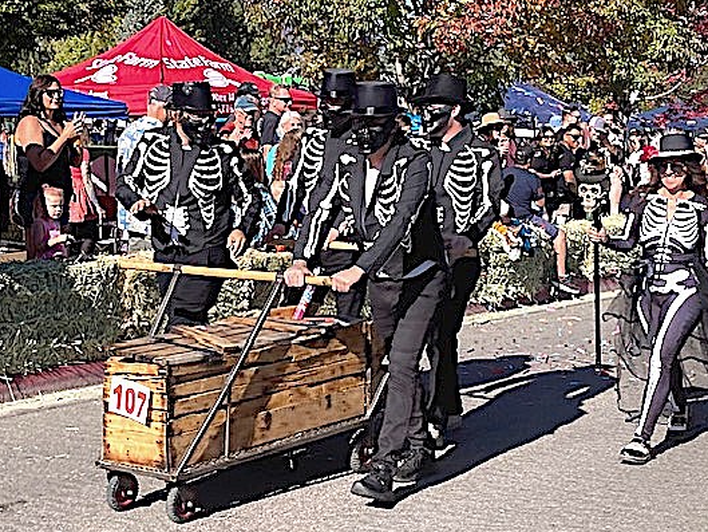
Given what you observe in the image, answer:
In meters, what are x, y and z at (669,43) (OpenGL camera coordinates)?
(5.53, 3.89, -25.34)

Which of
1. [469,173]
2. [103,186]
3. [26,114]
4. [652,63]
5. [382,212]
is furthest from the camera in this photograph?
[652,63]

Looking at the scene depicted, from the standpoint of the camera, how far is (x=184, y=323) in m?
8.32

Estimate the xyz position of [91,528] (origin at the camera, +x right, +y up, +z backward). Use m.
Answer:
(-1.23, -1.23, -6.75)

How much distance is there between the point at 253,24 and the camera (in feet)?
100

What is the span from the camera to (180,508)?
6.78m

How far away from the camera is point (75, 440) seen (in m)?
8.67

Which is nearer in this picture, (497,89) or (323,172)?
(323,172)

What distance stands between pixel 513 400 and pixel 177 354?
152 inches

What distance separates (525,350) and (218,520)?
574cm

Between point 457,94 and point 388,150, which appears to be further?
point 457,94

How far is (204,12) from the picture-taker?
45423 mm

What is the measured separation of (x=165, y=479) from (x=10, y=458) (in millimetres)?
1890

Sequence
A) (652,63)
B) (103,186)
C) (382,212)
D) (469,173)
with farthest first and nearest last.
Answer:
(652,63)
(103,186)
(469,173)
(382,212)

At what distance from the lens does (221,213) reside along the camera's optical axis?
8407 millimetres

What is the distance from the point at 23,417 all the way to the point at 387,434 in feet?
9.90

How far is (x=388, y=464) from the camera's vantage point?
7278 millimetres

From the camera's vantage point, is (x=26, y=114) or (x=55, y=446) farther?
(x=26, y=114)

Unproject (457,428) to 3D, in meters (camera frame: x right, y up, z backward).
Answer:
(0.64, -1.00, -8.93)

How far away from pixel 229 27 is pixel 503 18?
897 inches

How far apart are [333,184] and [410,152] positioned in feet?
2.57

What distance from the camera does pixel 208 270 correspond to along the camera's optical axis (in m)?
7.45

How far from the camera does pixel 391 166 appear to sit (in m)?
7.25
